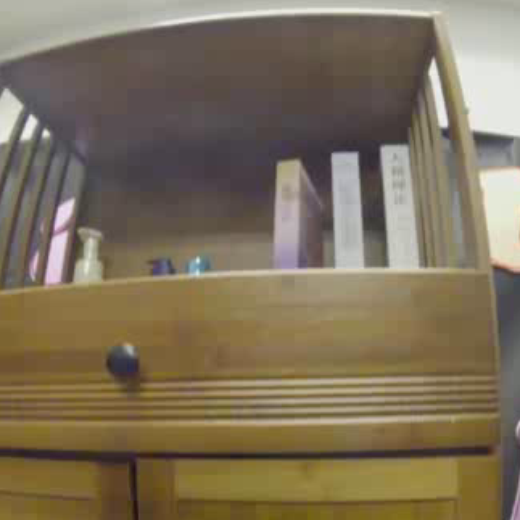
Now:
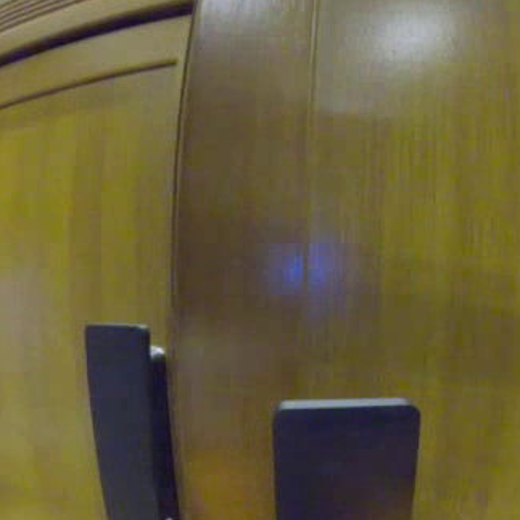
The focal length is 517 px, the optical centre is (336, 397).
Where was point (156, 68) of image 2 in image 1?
[77, 505]
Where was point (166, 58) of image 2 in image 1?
[81, 500]
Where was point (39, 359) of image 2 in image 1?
out of view
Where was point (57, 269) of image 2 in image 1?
out of view
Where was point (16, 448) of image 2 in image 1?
out of view
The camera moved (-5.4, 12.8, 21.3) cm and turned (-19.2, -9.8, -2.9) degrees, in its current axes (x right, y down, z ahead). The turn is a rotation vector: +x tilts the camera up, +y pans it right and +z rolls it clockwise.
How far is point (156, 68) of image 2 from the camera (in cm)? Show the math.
In image 1: (77, 505)
Lens distortion: too large to triangulate
Depth ≈ 17.9 cm
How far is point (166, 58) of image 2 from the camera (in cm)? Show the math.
In image 1: (81, 500)
Lens distortion: too large to triangulate
Depth ≈ 17.7 cm
